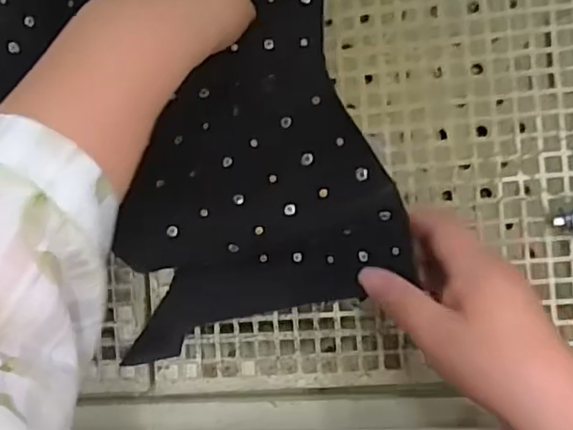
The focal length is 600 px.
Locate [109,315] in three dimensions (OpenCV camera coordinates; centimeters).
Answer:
(-12.5, 7.1, 40.3)

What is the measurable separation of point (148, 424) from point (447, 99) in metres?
0.29

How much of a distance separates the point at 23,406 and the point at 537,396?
9.05 inches

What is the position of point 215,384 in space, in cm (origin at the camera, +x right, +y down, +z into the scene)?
(-5.0, 11.7, 40.1)

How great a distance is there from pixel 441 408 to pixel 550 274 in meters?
0.11

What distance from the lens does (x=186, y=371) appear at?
1.318 ft

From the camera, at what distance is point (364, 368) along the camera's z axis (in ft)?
1.32

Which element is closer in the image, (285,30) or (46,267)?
(46,267)

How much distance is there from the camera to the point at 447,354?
31.5cm

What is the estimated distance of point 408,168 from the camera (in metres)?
0.41

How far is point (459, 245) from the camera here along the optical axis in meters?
0.34

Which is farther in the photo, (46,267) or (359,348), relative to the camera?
(359,348)

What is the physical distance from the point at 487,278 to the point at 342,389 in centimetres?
13.1

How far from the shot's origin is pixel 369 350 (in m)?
0.40

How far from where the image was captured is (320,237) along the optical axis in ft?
1.24

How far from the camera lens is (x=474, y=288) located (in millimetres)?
322

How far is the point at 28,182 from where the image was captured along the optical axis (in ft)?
0.78

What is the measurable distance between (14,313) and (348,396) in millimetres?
243

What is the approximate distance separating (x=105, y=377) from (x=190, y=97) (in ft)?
0.66

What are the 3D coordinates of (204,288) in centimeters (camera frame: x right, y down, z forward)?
(-5.8, 5.1, 40.4)

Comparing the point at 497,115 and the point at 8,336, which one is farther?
the point at 497,115
